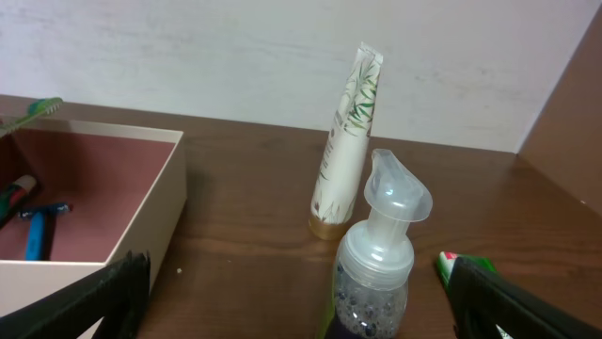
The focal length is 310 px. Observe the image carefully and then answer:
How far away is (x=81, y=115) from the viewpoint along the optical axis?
0.538m

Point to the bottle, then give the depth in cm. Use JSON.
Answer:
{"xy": [376, 264], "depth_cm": 16.5}

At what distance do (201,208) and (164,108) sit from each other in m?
0.310

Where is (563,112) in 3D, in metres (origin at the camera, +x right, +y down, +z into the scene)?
(0.507, -0.106, 0.576)

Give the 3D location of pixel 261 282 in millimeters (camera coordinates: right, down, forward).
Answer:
(-36, 109, 292)

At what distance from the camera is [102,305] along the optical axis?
0.241ft

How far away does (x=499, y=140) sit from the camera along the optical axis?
655 millimetres

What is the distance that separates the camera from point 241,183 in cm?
42.9

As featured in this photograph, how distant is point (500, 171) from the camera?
1.900ft

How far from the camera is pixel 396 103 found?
604 millimetres

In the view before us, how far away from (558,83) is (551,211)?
0.930ft

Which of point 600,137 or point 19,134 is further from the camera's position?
point 600,137

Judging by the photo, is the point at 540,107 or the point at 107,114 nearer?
the point at 107,114

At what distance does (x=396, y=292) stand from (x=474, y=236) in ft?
0.939

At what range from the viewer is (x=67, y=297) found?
0.215 feet

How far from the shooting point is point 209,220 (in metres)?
0.354

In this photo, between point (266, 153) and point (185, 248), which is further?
point (266, 153)

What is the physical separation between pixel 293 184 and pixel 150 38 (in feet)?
1.175
